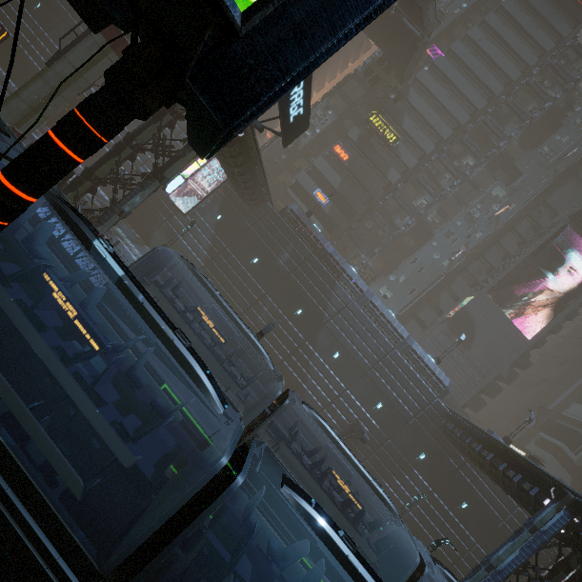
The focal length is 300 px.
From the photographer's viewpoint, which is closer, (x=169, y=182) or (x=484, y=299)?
(x=169, y=182)

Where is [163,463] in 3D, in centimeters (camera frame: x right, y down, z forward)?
(-280, 378, 672)

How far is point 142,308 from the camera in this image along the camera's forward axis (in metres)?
6.51

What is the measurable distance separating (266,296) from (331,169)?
68.7 feet

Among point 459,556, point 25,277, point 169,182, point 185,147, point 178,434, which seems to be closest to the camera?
point 25,277

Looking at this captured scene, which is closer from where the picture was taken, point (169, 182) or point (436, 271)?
point (169, 182)

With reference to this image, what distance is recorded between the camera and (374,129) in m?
39.8

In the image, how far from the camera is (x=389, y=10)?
119 feet

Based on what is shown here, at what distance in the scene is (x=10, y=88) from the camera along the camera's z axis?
2934 centimetres

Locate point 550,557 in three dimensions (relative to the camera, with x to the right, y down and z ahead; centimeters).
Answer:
(2350, 2416, 2774)

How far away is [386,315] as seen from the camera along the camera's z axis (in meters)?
29.7

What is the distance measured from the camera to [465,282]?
141ft

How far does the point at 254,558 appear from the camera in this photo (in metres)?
6.83

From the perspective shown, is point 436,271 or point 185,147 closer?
point 185,147

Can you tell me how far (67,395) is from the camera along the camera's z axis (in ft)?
23.6

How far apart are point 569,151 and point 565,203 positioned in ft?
22.7

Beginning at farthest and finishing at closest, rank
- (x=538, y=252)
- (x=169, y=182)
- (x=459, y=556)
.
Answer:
(x=538, y=252)
(x=459, y=556)
(x=169, y=182)

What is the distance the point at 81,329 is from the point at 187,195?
27.8 m

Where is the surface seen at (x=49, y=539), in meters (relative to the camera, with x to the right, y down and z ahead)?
(-4.17, 4.28, 5.29)

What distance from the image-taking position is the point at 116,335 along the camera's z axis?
7861 mm

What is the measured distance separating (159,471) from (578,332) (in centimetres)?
8574

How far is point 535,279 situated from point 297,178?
5106 centimetres

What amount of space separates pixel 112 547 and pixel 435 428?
94.5 ft
